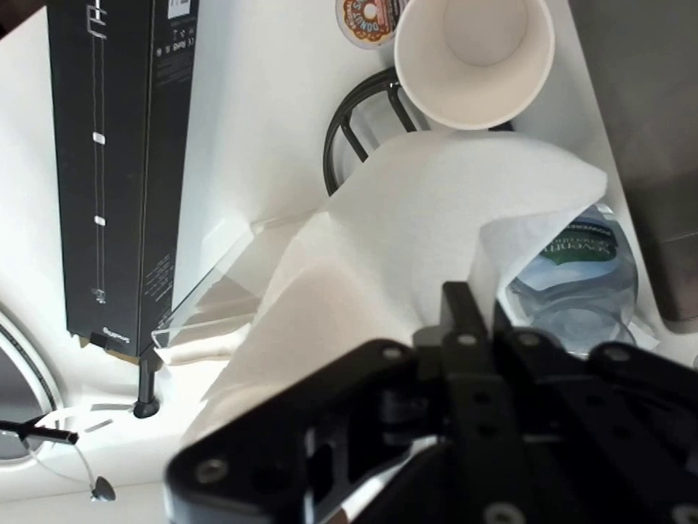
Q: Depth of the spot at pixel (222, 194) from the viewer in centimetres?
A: 54.3 centimetres
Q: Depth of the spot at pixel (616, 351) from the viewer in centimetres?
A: 11.9 centimetres
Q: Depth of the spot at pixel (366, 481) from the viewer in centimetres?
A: 11.4 centimetres
